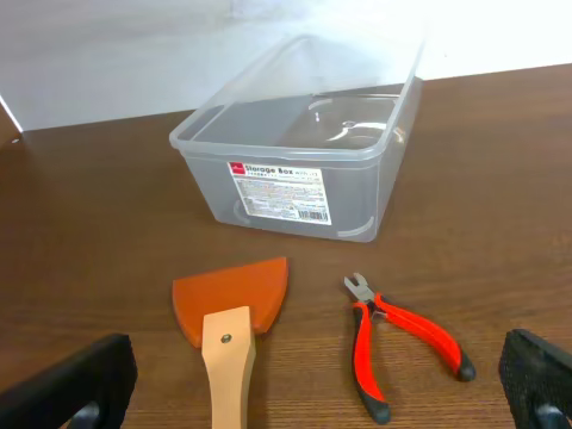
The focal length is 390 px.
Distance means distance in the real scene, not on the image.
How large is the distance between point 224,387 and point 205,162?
175 millimetres

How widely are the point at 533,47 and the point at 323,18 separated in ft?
1.00

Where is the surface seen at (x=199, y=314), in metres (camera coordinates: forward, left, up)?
(0.300, 0.065, -0.076)

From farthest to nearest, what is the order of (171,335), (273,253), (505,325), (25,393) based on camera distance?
(273,253), (171,335), (505,325), (25,393)

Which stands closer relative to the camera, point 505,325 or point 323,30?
point 505,325

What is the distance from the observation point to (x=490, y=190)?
1.167 feet

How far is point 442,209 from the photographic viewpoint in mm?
348

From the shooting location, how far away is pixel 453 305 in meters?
0.27

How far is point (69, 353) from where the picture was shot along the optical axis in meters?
0.31

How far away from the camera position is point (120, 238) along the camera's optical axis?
410 millimetres

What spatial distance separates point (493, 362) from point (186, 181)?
0.37m

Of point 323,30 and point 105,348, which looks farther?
point 323,30

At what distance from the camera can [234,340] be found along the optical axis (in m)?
0.27

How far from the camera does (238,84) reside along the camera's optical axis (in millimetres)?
411

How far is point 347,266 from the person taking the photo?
0.32m

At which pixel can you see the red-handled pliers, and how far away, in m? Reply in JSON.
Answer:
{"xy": [417, 327], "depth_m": 0.253}

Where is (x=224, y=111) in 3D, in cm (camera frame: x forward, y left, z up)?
(38.7, 5.9, 10.1)

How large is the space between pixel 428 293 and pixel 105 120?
1.994ft

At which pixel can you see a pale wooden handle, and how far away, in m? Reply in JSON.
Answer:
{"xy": [229, 364], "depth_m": 0.256}
